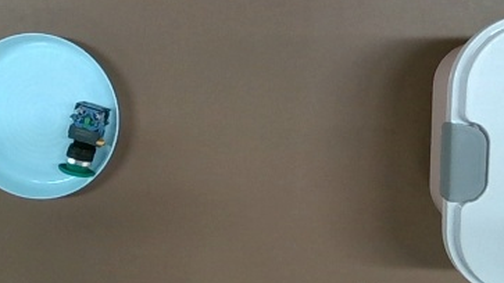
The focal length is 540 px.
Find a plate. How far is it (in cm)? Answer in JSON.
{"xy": [9, 107], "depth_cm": 61.0}
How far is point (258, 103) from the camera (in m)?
0.594
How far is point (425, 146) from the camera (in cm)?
58.8
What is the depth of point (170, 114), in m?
0.602
